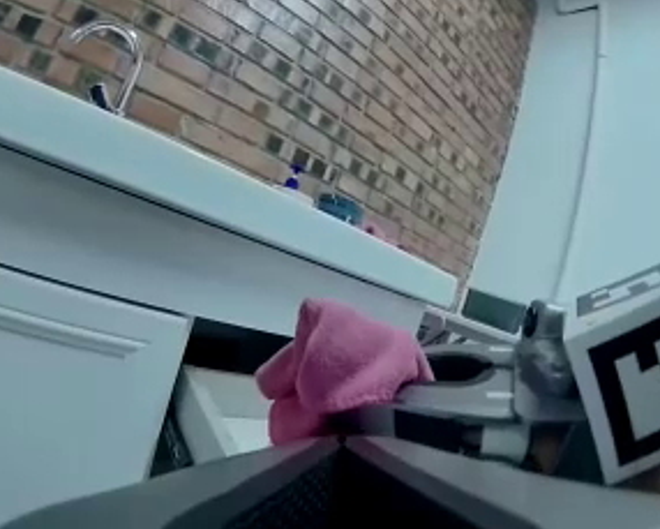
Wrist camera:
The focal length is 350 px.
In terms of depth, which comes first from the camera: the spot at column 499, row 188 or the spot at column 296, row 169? The spot at column 296, row 169.
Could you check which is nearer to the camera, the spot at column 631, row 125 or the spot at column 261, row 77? The spot at column 261, row 77.
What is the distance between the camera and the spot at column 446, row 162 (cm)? 119.9 cm.
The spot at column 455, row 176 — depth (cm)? 123.9 cm.
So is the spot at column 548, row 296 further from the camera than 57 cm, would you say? Yes.
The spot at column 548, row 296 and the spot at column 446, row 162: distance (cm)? 61.6 cm.
